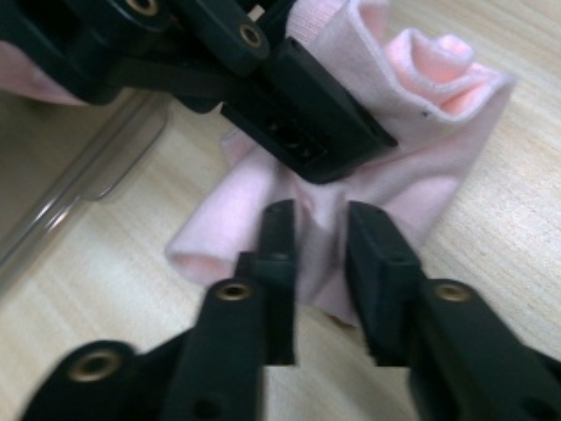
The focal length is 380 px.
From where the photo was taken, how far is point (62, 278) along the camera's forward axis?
0.441ft

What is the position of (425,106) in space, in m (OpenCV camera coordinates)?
(0.032, -0.023, 0.083)

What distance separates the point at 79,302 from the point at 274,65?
0.105 metres

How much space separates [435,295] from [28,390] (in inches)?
5.27

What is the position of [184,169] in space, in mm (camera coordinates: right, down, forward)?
(-34, -15, 136)

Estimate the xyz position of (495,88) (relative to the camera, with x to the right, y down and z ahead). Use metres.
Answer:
(0.046, -0.026, 0.080)

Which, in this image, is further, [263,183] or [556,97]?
[556,97]

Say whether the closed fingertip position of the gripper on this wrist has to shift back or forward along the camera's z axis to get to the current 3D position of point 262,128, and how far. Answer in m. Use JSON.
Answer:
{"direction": "back", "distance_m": 0.021}

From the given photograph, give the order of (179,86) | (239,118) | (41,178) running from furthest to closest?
(41,178)
(239,118)
(179,86)

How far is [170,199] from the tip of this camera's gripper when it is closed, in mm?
55

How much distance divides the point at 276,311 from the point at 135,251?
80mm

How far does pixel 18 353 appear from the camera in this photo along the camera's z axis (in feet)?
0.429

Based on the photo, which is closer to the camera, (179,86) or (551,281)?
(179,86)

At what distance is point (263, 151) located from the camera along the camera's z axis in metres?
0.095

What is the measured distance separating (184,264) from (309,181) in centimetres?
3.6

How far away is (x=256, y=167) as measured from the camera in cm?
9.3

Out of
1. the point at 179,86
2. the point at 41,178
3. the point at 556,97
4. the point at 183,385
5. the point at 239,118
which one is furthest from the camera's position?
the point at 41,178

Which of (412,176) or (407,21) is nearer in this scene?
(412,176)

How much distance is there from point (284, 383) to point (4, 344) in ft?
0.323

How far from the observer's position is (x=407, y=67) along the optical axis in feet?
0.278

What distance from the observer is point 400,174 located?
9.2 cm

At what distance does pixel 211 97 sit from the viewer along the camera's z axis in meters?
0.076

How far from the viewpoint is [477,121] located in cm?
8.5

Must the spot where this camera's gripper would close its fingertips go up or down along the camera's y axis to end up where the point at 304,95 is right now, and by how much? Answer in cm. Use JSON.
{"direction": "up", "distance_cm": 3.1}

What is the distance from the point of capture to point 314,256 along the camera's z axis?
0.093 meters

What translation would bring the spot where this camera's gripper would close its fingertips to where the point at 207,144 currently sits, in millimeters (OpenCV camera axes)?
(-37, -30, 24)

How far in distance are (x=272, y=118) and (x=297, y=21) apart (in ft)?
0.088
